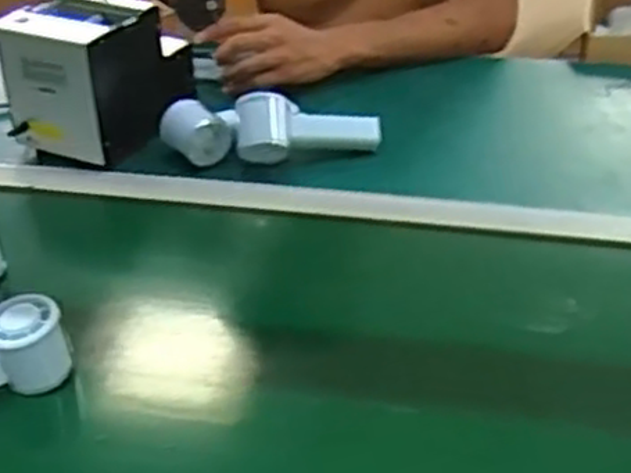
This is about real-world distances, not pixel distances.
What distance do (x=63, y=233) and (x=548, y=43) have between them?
64.9 centimetres

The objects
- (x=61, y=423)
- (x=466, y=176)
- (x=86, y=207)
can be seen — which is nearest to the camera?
(x=61, y=423)

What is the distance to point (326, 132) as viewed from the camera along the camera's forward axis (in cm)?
100.3

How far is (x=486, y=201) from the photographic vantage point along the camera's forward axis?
95.1 centimetres

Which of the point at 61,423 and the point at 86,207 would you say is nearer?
the point at 61,423

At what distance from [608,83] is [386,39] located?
27.0 cm

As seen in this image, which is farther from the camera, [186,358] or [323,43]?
[186,358]

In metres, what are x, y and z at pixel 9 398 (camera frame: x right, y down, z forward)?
(-0.245, 0.129, 0.764)

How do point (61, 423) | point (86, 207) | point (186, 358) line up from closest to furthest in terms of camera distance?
point (61, 423), point (86, 207), point (186, 358)

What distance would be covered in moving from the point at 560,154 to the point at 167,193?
41.5 centimetres

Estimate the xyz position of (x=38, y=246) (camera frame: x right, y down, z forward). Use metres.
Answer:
(-0.326, 0.011, 1.122)

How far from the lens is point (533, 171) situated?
97.8cm

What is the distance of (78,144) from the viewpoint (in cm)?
100.2

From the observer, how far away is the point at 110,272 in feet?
3.743

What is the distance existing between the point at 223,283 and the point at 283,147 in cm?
33.4

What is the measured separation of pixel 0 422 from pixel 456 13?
2.535 feet

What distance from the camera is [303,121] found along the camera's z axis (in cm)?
99.9

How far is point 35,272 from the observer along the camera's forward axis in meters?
1.137

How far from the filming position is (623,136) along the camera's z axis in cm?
101.1

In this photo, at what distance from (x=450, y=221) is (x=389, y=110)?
0.205 meters

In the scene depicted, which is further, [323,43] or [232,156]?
[323,43]

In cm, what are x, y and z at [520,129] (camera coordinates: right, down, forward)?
(22.0, -11.5, 103.8)

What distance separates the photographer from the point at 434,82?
1.165m
